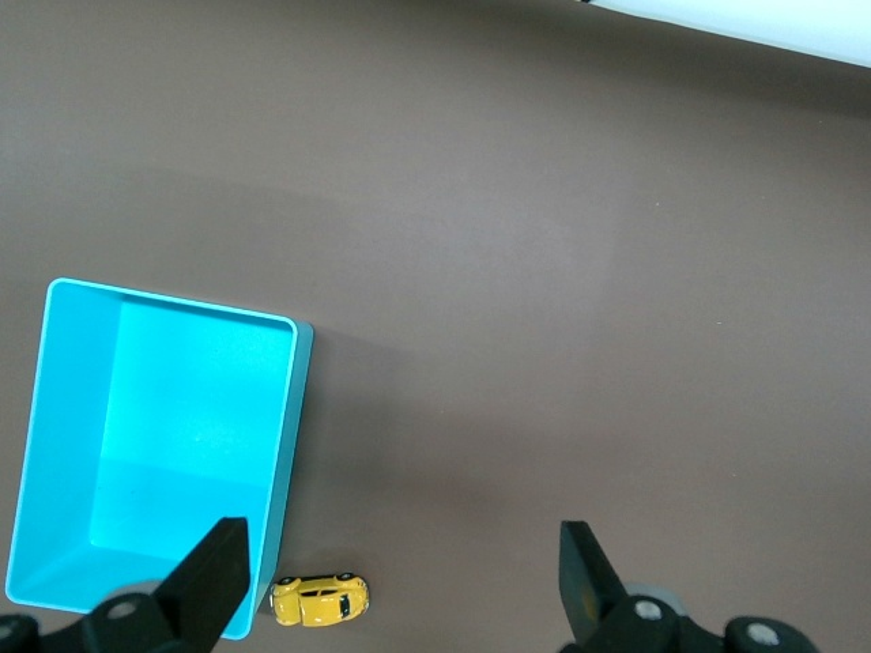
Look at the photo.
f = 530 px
1. Along the line the hand is pointing, how far ahead of the fingertips does the bin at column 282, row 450 lie?
I'd say 0.368 m.
2. Should the TCP slide left or right to align with the bin?
Left, that's it.
